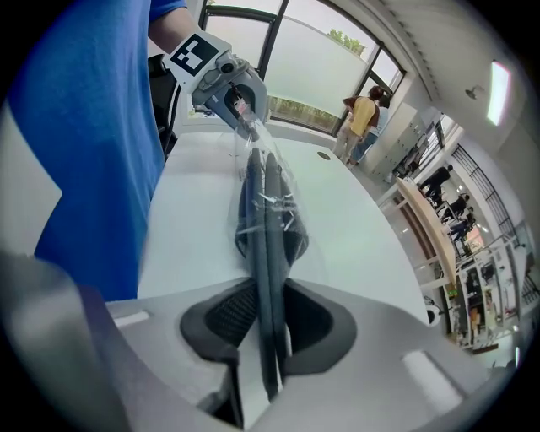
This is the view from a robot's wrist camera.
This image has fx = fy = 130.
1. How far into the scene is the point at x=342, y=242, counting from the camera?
around 232 mm
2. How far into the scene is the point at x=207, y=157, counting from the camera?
around 274 mm
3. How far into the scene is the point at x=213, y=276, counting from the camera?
around 146 mm
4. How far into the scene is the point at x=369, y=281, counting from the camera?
around 196 mm
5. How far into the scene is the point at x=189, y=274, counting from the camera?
around 139 mm
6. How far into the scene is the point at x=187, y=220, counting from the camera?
around 178 mm
